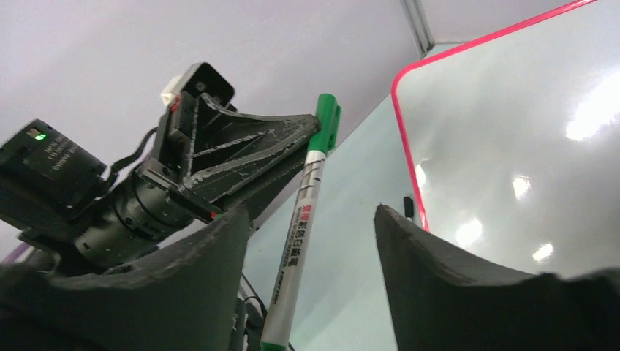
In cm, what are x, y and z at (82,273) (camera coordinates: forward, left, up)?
(23.7, 17.6, -7.3)

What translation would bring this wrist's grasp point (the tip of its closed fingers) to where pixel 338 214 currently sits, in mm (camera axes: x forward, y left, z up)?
(417, -48, -51)

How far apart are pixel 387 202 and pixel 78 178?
1.397 feet

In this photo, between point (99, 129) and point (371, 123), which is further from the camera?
point (371, 123)

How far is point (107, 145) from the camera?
53.2 centimetres

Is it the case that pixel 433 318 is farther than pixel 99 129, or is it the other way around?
pixel 99 129

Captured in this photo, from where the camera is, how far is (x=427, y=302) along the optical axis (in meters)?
0.083

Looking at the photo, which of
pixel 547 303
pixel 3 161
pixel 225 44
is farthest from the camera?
pixel 225 44

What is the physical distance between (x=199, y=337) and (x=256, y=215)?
0.125 metres

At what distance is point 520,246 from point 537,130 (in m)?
0.101

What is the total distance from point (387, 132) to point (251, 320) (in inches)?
17.19

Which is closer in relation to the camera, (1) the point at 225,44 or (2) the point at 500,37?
(2) the point at 500,37

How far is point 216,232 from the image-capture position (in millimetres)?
106

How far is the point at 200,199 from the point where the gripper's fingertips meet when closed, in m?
0.077

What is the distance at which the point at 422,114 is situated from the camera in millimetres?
305

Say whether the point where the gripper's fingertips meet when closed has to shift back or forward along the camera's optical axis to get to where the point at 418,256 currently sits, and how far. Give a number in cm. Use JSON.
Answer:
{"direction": "back", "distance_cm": 6.1}

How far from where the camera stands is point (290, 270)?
13.3 cm

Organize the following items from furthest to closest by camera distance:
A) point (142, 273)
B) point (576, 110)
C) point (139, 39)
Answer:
point (139, 39) > point (576, 110) > point (142, 273)

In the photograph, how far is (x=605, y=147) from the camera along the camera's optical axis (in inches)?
9.45

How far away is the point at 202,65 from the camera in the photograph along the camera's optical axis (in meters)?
0.271

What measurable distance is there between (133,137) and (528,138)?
0.576 m

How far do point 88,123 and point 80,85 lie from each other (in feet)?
0.201

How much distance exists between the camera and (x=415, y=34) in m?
0.812

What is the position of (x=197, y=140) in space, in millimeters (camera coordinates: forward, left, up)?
(208, 77, 24)

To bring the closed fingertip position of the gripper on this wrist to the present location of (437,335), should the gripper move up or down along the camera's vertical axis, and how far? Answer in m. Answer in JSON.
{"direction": "down", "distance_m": 0.022}

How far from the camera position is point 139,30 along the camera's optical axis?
0.508 metres

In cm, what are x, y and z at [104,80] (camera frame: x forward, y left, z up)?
(50.3, 33.7, 15.5)
